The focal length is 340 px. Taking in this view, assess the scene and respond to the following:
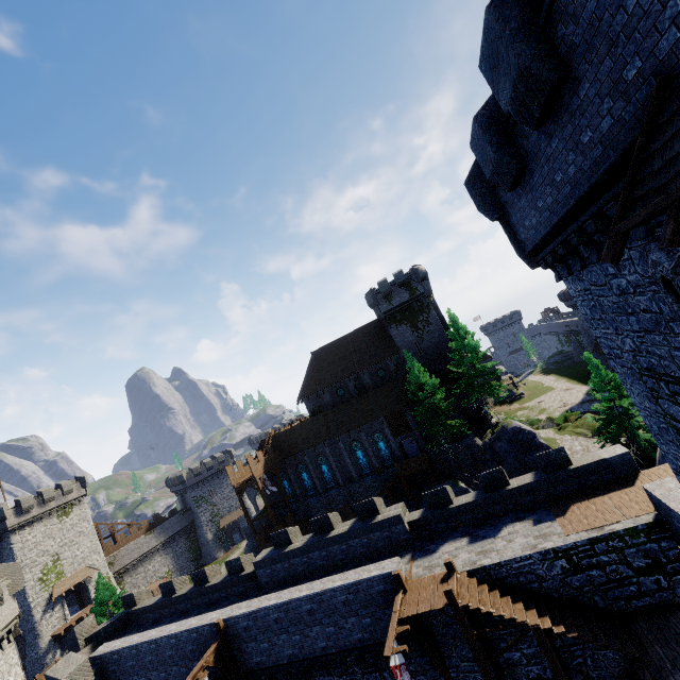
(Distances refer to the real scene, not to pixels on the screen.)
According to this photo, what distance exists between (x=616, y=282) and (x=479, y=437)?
115 feet

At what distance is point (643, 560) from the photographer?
12.3 meters

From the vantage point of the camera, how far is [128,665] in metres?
19.0

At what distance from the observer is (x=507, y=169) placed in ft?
27.9

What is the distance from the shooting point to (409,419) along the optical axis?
3878 cm

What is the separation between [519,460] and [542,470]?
19796mm

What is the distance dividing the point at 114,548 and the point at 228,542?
19.2 metres

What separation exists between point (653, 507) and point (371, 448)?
29.7 metres

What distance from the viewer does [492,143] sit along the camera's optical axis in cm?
841

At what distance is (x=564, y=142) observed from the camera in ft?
20.9

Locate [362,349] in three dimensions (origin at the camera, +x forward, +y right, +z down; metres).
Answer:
(45.03, 3.03, 1.20)

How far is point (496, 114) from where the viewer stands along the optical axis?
838 centimetres

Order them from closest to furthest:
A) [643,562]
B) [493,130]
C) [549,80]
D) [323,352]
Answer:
[549,80], [493,130], [643,562], [323,352]

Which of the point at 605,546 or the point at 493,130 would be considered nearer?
the point at 493,130

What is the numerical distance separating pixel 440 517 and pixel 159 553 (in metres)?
62.0

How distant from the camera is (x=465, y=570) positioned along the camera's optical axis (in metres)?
14.1

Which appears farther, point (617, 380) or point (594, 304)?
point (617, 380)

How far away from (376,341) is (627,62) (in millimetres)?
40377

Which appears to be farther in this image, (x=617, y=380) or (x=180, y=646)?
(x=617, y=380)

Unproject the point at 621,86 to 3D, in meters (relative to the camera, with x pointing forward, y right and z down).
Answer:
(4.58, 3.79, -3.42)

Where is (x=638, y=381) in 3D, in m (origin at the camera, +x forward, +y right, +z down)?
(9.20, 8.07, 1.14)

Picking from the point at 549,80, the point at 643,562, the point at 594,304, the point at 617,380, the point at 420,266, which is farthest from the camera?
the point at 420,266

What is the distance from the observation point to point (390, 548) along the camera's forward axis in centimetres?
1822
